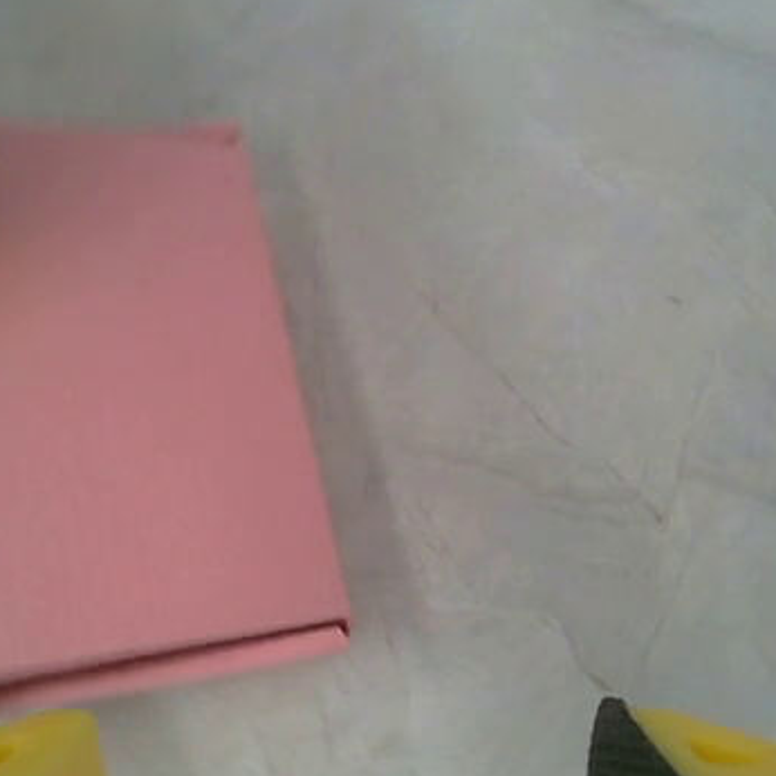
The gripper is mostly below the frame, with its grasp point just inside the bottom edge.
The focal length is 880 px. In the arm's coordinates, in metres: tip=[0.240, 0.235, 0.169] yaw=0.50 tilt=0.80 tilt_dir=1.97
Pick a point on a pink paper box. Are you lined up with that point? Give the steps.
Pink paper box: at (19, 478)
Spot straight below the gripper: (290, 744)
Offset right in the image ≈ -0.063 m
Offset up in the image ≈ 0.056 m
Image right, in the arm's axes = (cos(yaw), sin(yaw)) = (cos(0.50), sin(0.50)) = (0.878, 0.479)
Image up, in the arm's axes = (-sin(yaw), cos(yaw)) = (-0.479, 0.878)
Move = offset right × image right + offset up × image up = -0.063 × (0.878, 0.479) + 0.056 × (-0.479, 0.878) = (-0.082, 0.019) m
Goal = tip + move = (0.240, 0.235) + (-0.082, 0.019) = (0.158, 0.254) m
Distance to move = √((-0.082)² + 0.019²) = 0.084 m
Lined up (within 0.02 m)? 0.084 ≥ 0.02, so no
